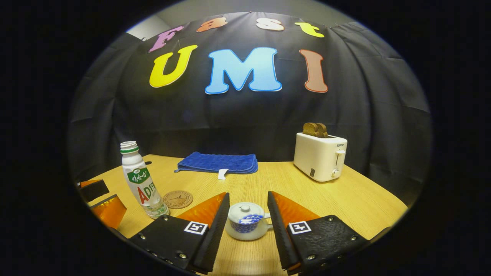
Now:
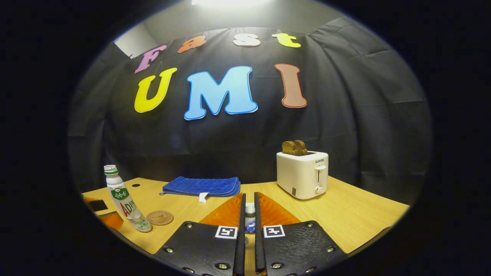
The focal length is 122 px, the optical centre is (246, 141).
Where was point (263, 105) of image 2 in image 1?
[286, 87]
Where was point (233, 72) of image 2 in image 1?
[258, 52]
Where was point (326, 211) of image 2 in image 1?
[341, 195]
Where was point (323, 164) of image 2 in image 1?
[343, 149]
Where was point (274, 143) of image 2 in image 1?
[294, 124]
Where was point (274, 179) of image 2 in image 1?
[291, 159]
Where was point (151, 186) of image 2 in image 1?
[164, 163]
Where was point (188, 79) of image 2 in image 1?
[210, 55]
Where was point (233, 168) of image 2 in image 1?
[251, 145]
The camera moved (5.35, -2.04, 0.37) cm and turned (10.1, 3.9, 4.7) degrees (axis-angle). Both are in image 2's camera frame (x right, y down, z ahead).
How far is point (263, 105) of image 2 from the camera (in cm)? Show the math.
In image 1: (286, 87)
Lens distortion: too large to triangulate
Depth ≈ 55.7 cm
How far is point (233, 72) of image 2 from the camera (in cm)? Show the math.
In image 1: (258, 52)
Lens distortion: too large to triangulate
Depth ≈ 55.3 cm
